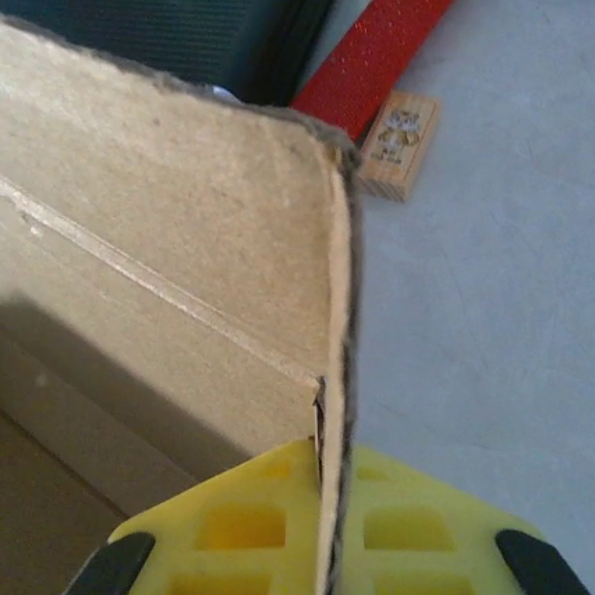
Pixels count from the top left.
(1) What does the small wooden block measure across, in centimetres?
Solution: Approximately 3.1cm
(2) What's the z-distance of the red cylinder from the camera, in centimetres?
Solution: Approximately 29.8cm
